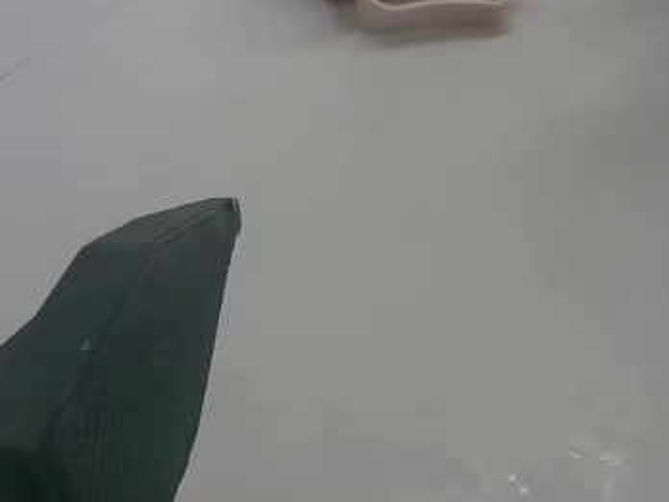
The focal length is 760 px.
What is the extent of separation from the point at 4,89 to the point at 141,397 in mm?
314

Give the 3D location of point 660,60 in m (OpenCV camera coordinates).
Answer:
(0.161, -0.094, 0.352)

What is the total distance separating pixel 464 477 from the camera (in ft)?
0.661

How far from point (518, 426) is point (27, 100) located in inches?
9.93

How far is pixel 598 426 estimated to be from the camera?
0.684ft

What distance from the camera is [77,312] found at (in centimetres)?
7.1

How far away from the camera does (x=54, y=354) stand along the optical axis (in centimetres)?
6.8

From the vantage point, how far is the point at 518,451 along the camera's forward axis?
20.6 centimetres

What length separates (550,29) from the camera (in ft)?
1.236

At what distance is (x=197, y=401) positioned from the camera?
0.091 metres

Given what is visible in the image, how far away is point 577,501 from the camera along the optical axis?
7.63 inches

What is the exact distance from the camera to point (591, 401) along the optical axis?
0.215 m

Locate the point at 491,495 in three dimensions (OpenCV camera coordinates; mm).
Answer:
(41, 63, 197)

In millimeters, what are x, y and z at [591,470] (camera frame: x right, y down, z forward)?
(68, 59, 200)
